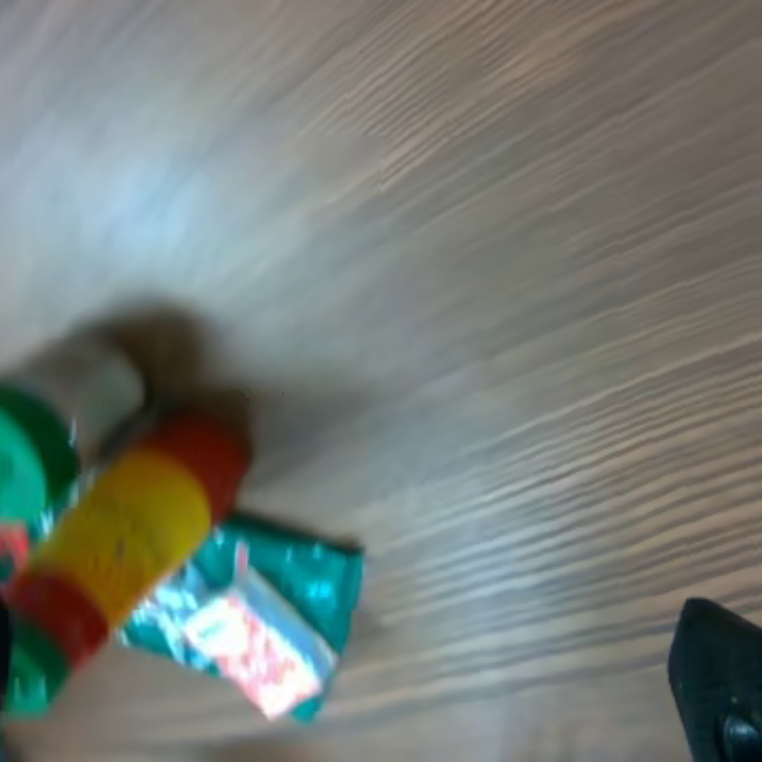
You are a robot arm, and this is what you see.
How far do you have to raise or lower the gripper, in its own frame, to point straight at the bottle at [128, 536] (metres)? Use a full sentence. For the arm to point straight at the bottle at [128, 536], its up/down shift in the tool frame is 0.105 m down.
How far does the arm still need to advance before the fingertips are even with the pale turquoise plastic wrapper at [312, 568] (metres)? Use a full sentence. Measured along the approach axis, the fingertips are short of the pale turquoise plastic wrapper at [312, 568] by 0.221 m.
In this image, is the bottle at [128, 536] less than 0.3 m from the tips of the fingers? Yes
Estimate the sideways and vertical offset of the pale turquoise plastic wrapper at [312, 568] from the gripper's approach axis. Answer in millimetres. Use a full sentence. The sideways and vertical offset from the gripper's axis to the pale turquoise plastic wrapper at [312, 568] is 17 mm left and 174 mm down.
